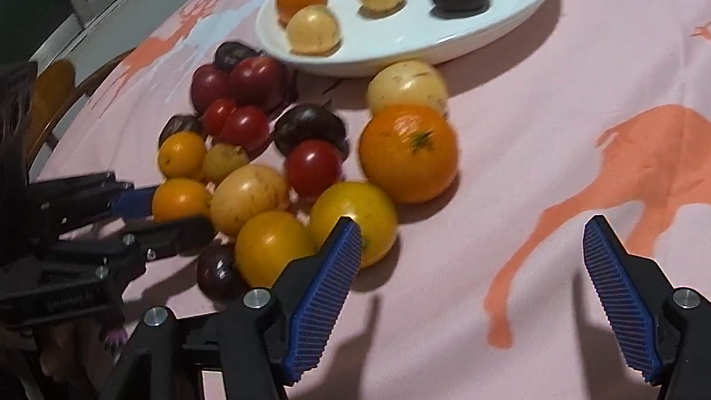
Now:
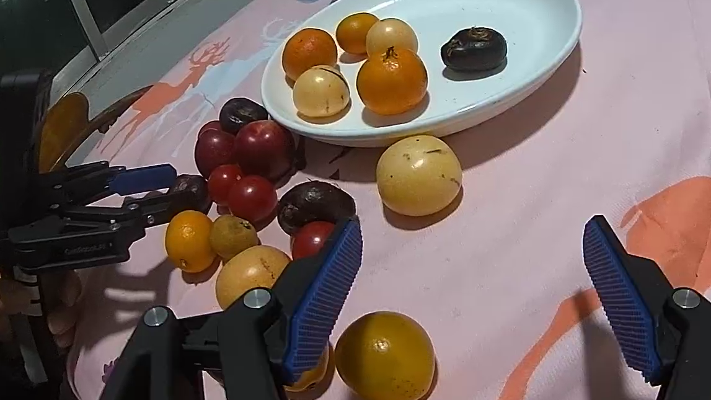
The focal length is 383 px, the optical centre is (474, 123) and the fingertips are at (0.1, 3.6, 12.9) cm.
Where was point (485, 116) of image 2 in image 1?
[470, 47]
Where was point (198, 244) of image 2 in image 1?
[191, 160]
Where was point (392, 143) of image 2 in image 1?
[382, 69]
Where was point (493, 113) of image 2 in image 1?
[478, 45]
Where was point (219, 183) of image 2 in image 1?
[214, 117]
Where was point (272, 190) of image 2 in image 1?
[266, 121]
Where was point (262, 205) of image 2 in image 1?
[256, 135]
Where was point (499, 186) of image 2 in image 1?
[482, 110]
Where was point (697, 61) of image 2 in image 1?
[672, 11]
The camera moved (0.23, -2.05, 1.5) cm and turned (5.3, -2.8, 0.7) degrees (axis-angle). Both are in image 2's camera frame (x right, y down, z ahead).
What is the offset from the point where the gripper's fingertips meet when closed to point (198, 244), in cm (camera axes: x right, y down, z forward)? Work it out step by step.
In image 1: (191, 160)
Lens distortion: too large to triangulate
Estimated depth ≈ 16.6 cm
Right of the camera ≈ -15.5 cm
Down from the camera ≈ 6.8 cm
From the fingertips = (right, down, depth) − fingertips = (-15.5, 6.8, 16.6) − (0.1, 3.6, 12.9) = (-15.6, 3.2, 3.7) cm
Would closing now pinch that exact spot? no
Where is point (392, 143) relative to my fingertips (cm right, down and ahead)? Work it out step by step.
In image 1: (382, 69)
Lens distortion: small
With the camera's turn undone = (382, 69) rotated by (-5.3, 2.8, -0.7) degrees = (402, 106)
Disparity in y = 106 − 143 = -37 px
Pixels from centre = 106 − 123 = -17 px
Depth = (focal length × move down − pixels from centre × move ahead) ÷ disparity = (383 × (-2.05) − (-17) × 1.5) ÷ (-37) = (-785.15 − (-25.5)) ÷ (-37) = -759.65 ÷ (-37) = 20.5 cm
Right of the camera = (x − centre x) × depth ÷ focal length = (392 − 474) × 20.5 ÷ 383 = -4.4 cm
Down from the camera = (y − centre y) × depth ÷ focal length = (143 − 123) × 20.5 ÷ 383 = 1.1 cm
From the fingertips = (right, down, depth) − fingertips = (-4.4, 1.1, 20.5) − (0.1, 3.6, 12.9) = (-4.5, -2.5, 7.6) cm
Would closing now pinch that exact spot? no
